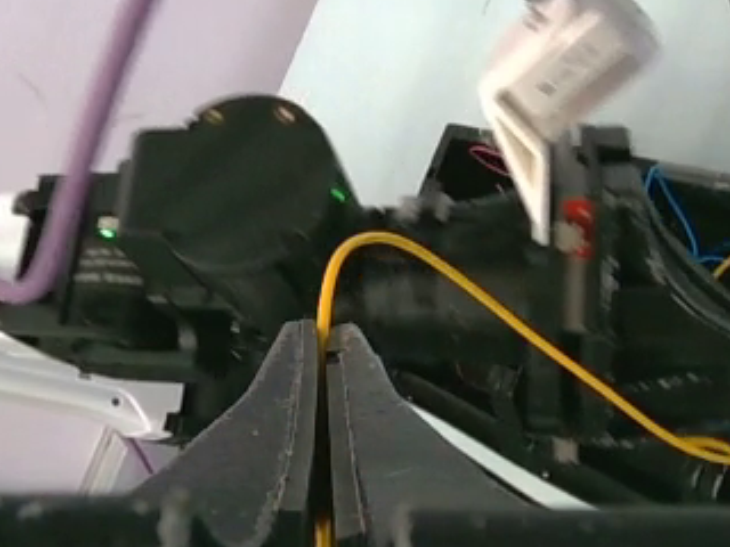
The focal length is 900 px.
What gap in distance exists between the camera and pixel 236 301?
26.1cm

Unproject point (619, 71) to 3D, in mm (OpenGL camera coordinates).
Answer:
(71, 57, -252)

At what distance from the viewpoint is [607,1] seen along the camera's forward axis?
252 millimetres

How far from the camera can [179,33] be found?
0.86 meters

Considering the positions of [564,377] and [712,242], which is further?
[712,242]

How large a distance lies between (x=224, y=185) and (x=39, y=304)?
0.11 meters

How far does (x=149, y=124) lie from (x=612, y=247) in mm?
673

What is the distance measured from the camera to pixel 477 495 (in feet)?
0.25

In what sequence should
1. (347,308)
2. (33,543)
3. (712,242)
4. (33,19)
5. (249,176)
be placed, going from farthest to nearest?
(33,19) > (712,242) > (347,308) > (249,176) > (33,543)

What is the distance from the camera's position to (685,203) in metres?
0.45

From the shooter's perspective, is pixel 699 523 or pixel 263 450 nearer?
pixel 699 523

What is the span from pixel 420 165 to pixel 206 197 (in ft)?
1.52

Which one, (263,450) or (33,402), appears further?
(33,402)

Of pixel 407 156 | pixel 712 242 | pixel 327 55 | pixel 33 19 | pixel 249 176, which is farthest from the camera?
pixel 327 55

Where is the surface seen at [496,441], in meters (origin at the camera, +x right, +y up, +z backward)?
(0.076, -0.097, -0.526)

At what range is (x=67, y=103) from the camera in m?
0.82

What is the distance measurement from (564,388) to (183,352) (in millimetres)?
135

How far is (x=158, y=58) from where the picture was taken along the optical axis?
2.808 ft

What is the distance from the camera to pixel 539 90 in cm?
25.6

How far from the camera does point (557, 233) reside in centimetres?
27.7

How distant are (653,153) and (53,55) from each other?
0.54 metres

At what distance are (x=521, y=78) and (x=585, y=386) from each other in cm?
10.8

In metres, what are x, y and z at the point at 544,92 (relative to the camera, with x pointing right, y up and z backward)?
(0.051, 0.052, -0.256)
